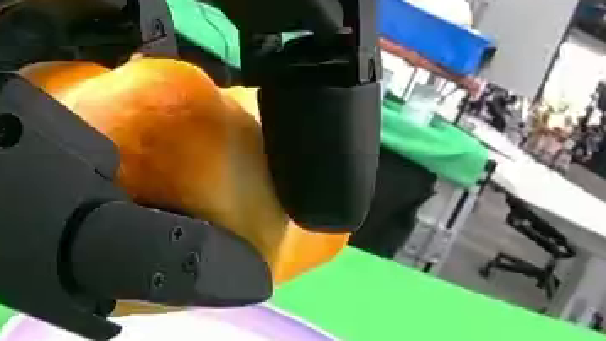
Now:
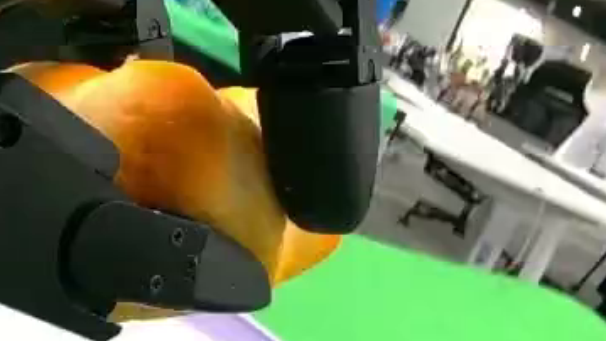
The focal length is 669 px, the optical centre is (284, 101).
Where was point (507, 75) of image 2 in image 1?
[592, 123]
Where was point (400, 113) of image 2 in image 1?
[491, 163]
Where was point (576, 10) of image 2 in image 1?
out of view
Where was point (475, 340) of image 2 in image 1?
out of view
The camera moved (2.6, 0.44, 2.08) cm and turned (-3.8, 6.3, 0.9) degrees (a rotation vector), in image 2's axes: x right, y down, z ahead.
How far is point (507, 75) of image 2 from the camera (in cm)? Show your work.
Match in image 1: (592, 123)
Lens distortion: small
With the camera's turn undone = (592, 123) rotated by (3.8, -6.3, -0.9) degrees = (507, 75)
Disparity in x = 507 - 507 = 0 px, too small to triangulate
Depth ~ 461.9 cm
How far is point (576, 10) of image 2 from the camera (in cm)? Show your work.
Match in image 1: out of view, so can't triangulate
Depth ~ 541.3 cm
